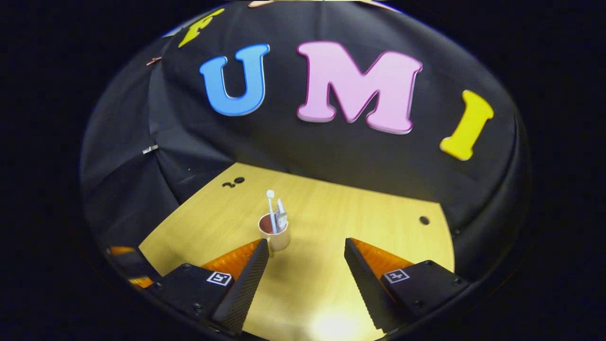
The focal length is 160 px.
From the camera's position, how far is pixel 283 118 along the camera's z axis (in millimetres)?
485

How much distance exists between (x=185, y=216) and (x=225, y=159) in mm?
443

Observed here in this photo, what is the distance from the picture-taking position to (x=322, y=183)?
0.690 meters

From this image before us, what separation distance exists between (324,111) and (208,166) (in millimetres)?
752

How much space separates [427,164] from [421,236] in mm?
304

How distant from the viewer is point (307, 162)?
63.0 centimetres

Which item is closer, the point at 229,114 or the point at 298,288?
the point at 298,288

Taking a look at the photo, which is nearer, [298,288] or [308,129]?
[298,288]

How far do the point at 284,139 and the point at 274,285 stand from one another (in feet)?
1.801

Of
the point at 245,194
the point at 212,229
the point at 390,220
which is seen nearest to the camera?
the point at 212,229

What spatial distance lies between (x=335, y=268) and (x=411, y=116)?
54.7 cm

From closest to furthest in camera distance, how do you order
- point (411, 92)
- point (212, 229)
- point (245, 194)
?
point (411, 92) < point (212, 229) < point (245, 194)

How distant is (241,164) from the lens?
2.744 ft

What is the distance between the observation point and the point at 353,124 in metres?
0.429

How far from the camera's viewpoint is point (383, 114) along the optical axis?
372 mm

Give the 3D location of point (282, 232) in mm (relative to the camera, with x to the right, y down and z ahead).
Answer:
(-48, 156, 344)

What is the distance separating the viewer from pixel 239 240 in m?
0.415

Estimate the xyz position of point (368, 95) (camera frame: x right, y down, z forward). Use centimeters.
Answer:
(18.5, -25.6, 34.5)

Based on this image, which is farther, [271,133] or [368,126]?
[271,133]

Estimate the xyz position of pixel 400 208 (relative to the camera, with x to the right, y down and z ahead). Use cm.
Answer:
(40.9, 15.7, 53.4)

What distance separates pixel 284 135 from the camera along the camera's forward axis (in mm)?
543

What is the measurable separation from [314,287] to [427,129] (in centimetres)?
62.1

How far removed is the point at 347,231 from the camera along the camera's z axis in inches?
18.04
